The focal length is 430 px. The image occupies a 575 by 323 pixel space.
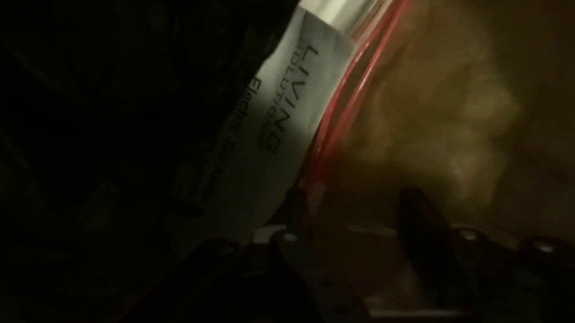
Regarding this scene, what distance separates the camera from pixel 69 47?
0.347 feet

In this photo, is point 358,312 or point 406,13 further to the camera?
point 406,13

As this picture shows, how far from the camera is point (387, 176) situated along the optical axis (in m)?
0.17

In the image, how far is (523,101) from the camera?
0.15 meters

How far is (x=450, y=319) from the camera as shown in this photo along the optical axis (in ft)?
0.31

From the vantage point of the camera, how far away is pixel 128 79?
0.11 meters

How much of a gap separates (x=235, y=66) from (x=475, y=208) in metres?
0.10

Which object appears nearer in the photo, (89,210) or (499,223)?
(89,210)

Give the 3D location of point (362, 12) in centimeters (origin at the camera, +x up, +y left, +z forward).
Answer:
(6.0, -3.0, 17.5)

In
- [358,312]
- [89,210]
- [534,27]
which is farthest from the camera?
[534,27]

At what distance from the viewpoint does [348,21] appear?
0.17 meters

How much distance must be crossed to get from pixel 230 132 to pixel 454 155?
0.09 metres

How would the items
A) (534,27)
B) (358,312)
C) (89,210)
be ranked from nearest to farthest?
(358,312), (89,210), (534,27)

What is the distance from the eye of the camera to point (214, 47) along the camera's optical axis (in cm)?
12.4

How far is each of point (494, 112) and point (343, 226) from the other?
0.231ft

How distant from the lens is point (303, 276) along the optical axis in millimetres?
100

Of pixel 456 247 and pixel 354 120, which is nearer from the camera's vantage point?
pixel 456 247

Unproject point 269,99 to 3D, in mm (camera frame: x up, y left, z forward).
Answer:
(25, 7, 174)

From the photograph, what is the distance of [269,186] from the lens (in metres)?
0.18

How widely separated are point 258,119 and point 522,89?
0.10 m

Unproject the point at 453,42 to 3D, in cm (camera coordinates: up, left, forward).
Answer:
(4.5, -6.2, 16.3)

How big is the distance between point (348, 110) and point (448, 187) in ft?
0.16

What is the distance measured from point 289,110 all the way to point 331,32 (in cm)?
3.4
